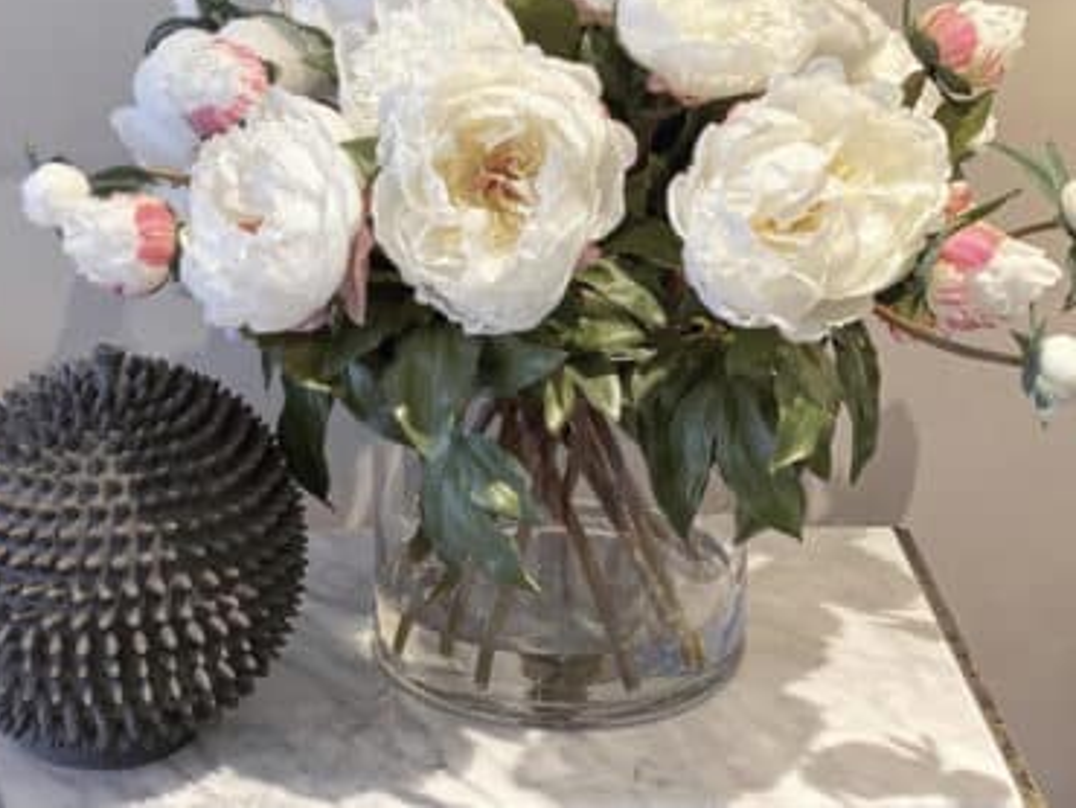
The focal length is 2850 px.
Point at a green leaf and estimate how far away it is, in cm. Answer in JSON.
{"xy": [859, 390], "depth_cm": 147.0}
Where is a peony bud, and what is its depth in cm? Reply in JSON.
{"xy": [987, 277], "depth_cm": 140.6}
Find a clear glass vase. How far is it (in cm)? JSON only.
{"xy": [580, 606], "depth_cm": 153.6}
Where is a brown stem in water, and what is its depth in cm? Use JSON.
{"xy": [583, 547], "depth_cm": 152.3}
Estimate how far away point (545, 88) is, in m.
1.345
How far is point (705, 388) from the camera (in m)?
1.428
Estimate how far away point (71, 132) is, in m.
1.756
